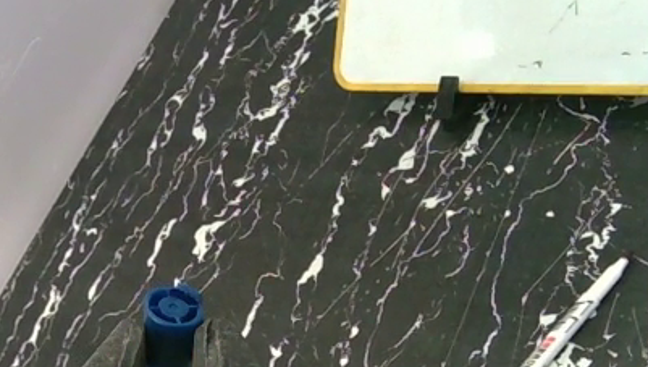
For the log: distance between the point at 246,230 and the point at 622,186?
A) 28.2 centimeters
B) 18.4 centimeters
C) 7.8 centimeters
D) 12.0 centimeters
A
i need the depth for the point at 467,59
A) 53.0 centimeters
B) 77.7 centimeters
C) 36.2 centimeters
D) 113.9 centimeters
A
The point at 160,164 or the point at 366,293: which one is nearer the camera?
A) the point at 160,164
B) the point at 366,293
B
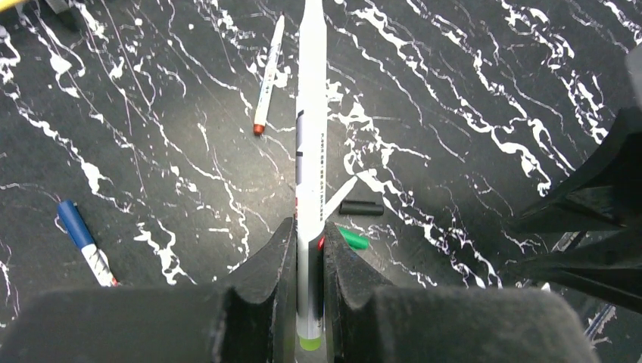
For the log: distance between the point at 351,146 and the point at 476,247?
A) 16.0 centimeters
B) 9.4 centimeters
A
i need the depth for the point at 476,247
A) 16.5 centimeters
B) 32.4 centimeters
B
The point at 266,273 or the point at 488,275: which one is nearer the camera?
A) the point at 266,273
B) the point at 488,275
A
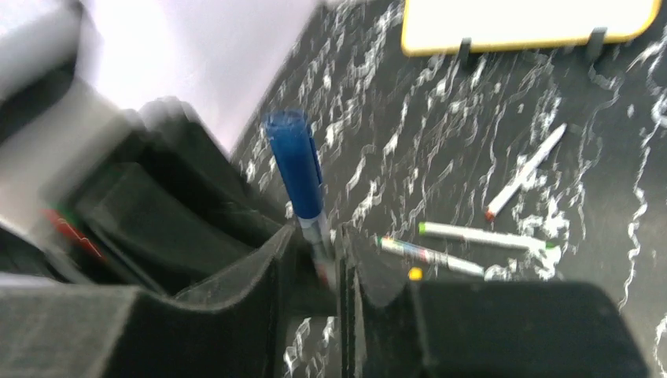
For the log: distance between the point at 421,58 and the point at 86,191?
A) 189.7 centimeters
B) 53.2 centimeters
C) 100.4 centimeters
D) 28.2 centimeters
B
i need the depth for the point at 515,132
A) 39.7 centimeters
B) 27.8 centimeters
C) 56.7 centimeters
A
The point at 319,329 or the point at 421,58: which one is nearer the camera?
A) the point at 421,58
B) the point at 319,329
B
